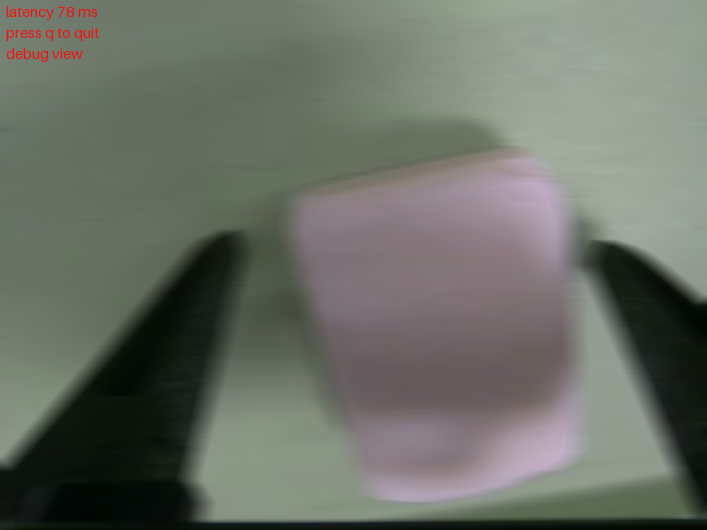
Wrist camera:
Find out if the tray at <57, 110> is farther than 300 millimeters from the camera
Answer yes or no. No
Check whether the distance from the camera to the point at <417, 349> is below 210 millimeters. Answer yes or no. Yes
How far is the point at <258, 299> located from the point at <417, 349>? 49 millimeters
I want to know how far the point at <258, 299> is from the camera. 134 millimeters
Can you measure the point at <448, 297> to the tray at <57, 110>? 103 millimeters
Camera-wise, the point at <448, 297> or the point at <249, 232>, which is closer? The point at <448, 297>
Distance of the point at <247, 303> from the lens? 134 millimeters
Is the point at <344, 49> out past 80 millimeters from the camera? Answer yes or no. Yes
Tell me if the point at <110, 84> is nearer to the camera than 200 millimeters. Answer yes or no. Yes
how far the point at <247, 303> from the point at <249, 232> 21 millimeters
